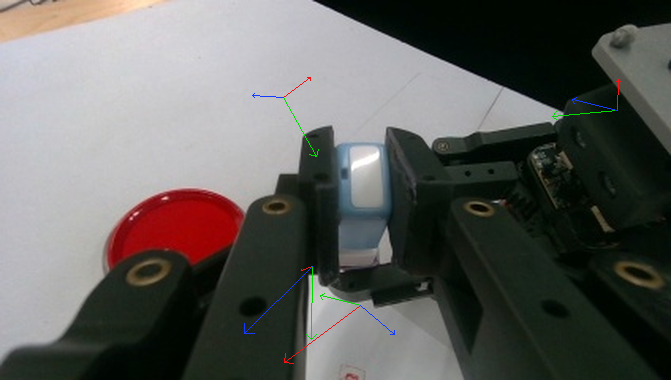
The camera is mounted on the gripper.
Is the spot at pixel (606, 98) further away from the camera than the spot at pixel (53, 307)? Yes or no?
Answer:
no
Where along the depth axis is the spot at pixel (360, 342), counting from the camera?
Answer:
about 191 mm
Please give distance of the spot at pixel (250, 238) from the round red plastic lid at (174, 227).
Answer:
about 155 mm
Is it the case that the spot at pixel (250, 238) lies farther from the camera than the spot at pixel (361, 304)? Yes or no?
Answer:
no
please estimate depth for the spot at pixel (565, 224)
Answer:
about 129 mm
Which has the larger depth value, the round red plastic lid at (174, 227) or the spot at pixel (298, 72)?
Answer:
the spot at pixel (298, 72)
